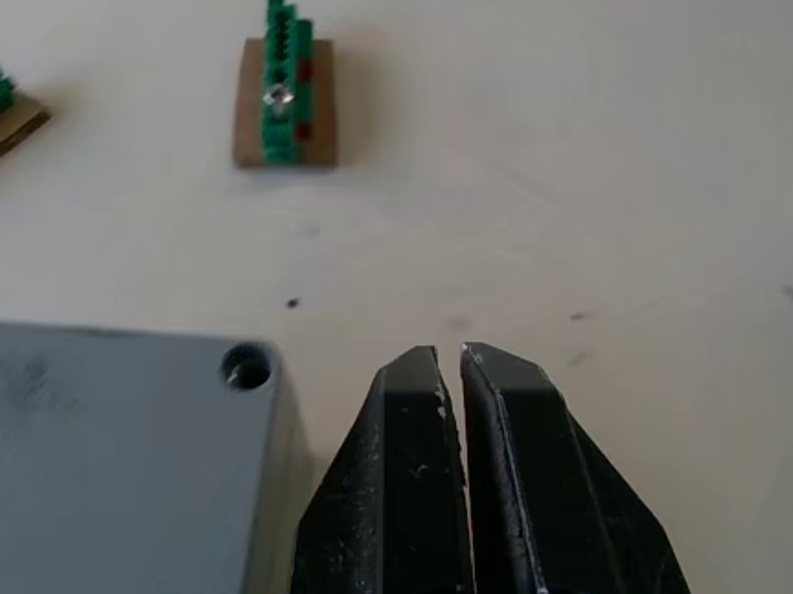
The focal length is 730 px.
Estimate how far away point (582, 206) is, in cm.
18.6
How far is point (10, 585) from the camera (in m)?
0.093
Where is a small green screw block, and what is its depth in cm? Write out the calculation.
Pixel: (287, 76)
Edges: (262, 76), (311, 76)
Size in pixels = 311 - 262 = 49 px
Physical size ~ 1.3 cm
Distance = focal length * physical size / size in pixels = 730 * 1.3 / 49 = 19.4 cm
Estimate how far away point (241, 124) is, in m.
0.196
